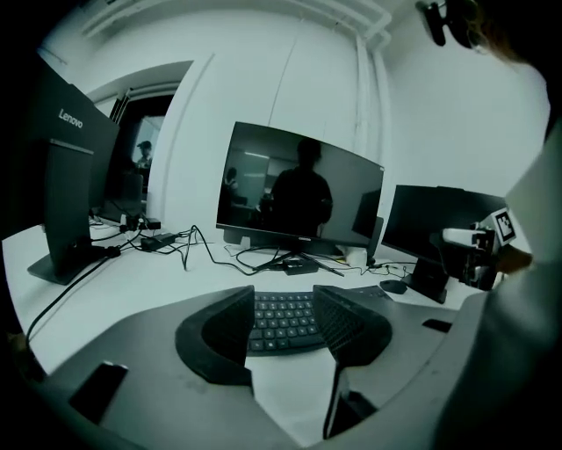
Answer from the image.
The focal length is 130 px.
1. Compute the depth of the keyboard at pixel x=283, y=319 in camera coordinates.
The depth is 0.215 m.
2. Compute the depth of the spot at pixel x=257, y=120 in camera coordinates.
The depth is 0.571 m.
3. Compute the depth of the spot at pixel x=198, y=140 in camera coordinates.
The depth is 0.527 m.
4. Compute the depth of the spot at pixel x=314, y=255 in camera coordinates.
The depth is 0.589 m.
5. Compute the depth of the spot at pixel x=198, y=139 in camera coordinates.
The depth is 0.526 m.
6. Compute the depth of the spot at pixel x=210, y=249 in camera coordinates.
The depth is 0.467 m.
